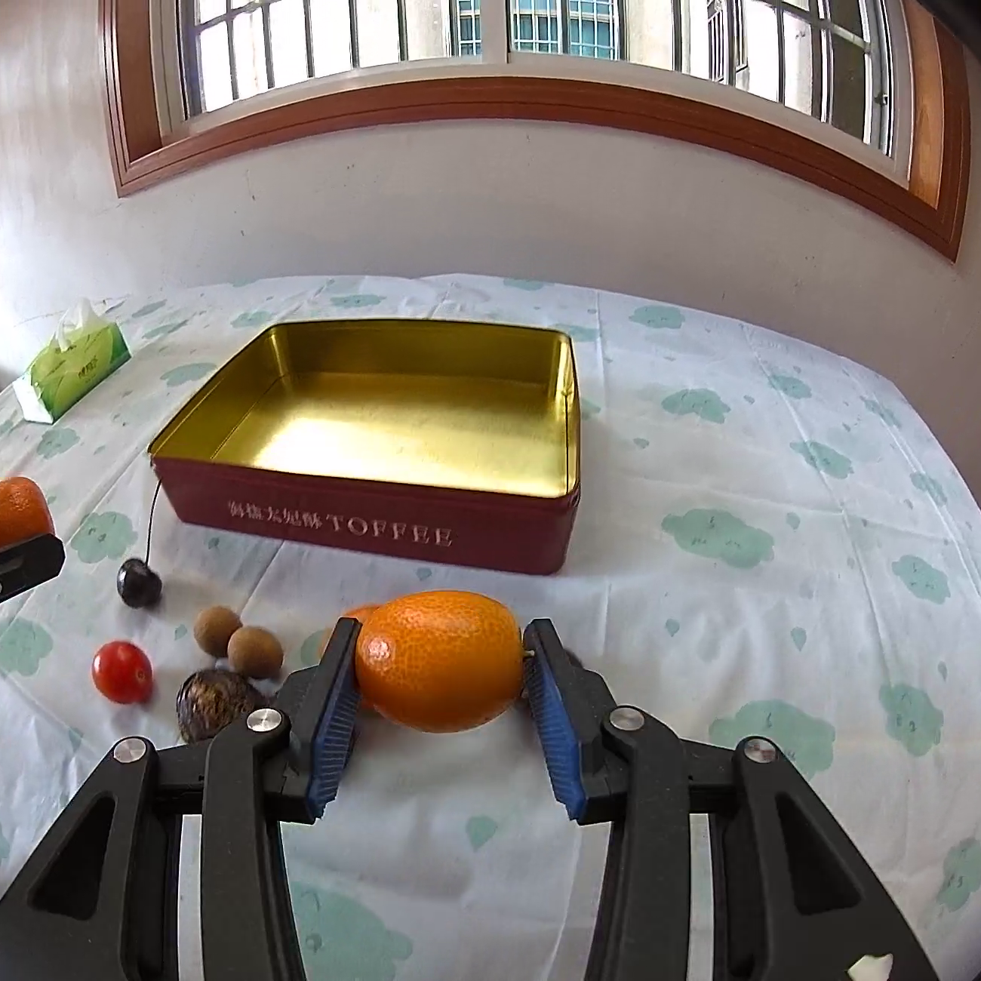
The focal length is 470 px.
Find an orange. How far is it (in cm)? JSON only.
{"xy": [435, 659], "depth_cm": 9.3}
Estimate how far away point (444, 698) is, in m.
0.092
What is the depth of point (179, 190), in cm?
62.4
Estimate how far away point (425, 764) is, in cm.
16.1
